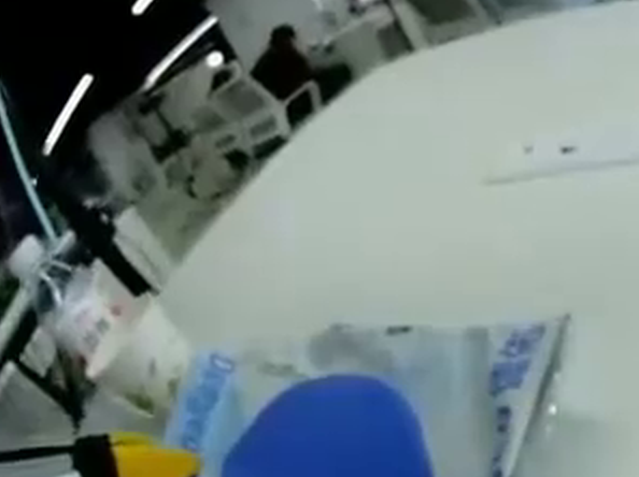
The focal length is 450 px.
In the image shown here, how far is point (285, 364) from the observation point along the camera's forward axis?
0.23 metres

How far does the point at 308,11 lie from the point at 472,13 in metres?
3.26

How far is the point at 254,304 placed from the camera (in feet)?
1.26

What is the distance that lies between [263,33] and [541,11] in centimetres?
374.8

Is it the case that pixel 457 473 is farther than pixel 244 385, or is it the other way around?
pixel 244 385

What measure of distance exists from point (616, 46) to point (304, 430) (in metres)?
0.52

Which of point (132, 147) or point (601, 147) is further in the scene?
point (132, 147)

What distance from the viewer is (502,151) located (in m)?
0.34

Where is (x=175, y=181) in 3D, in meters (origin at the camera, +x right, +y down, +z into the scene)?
(-1.502, -0.605, 4.494)

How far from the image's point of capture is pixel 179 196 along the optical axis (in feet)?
14.79

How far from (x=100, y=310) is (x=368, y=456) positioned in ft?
0.85

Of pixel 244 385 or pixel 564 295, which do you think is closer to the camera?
pixel 564 295

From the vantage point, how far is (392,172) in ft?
1.40

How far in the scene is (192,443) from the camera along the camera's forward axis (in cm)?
22.7

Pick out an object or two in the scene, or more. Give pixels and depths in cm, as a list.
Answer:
- packet (457, 387): 14.3 cm

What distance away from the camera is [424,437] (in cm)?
13.9

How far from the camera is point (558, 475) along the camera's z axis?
13.0 centimetres

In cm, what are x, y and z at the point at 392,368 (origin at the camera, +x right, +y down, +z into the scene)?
(2.8, 5.1, 17.2)
